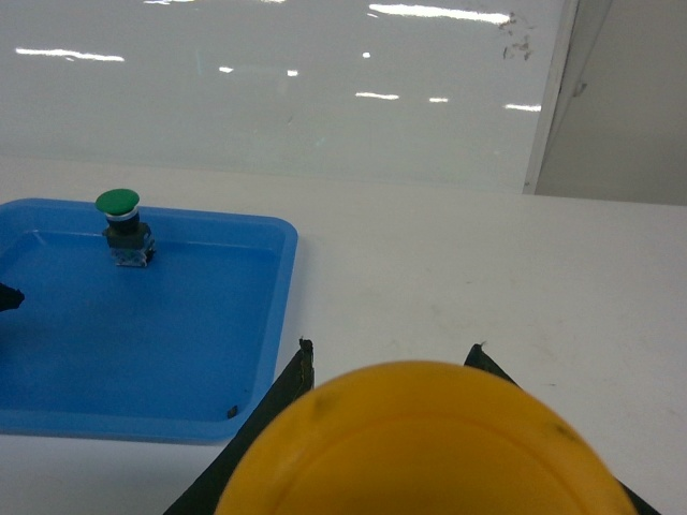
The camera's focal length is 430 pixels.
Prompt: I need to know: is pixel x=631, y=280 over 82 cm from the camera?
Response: nope

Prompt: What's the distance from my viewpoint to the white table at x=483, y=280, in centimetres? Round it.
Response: around 49 cm

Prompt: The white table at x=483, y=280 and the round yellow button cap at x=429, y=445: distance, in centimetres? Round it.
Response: around 44 cm

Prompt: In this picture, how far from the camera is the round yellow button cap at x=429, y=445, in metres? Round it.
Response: around 0.07 m

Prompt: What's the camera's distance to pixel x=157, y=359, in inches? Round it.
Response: around 14 in

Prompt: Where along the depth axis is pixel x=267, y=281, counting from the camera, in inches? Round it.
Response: around 18 in

